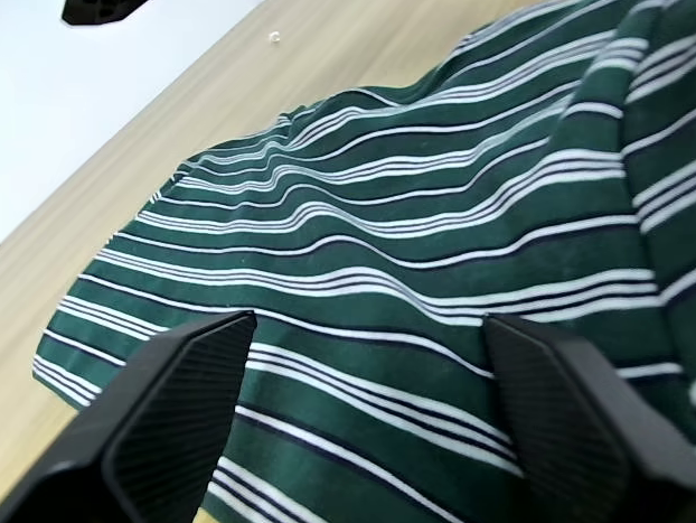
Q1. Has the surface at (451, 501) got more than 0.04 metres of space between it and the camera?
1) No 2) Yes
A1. 2

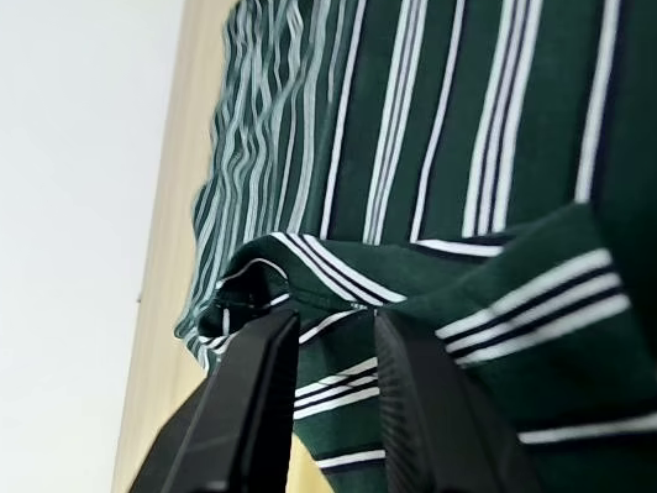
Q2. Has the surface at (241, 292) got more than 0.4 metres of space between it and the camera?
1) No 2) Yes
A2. 1

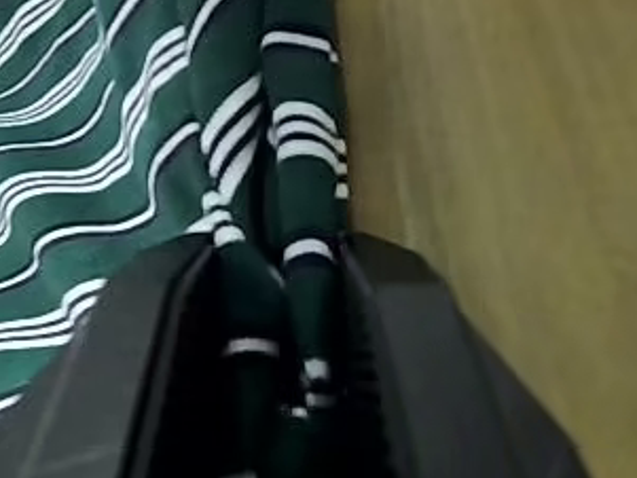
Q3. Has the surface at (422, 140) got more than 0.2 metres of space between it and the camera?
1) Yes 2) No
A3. 2

